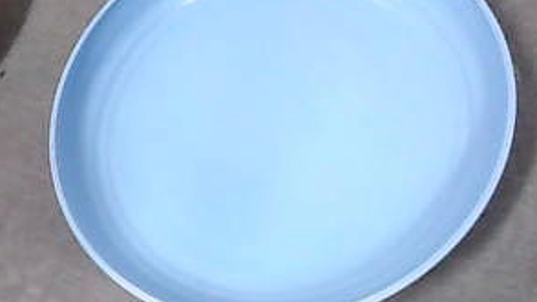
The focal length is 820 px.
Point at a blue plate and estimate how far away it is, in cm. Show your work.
Location: (282, 119)
Edge pixels: (72, 228), (493, 17)
Size in the image = √((493 − 72)² + (228 − 17)²) = 471 px
Physical size ≈ 19.9 cm
Depth = focal length × physical size ÷ size in the image = 820 × 19.9 ÷ 471 = 34.6 cm
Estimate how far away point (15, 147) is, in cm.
41.6
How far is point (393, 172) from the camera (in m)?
0.352
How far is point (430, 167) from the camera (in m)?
0.348
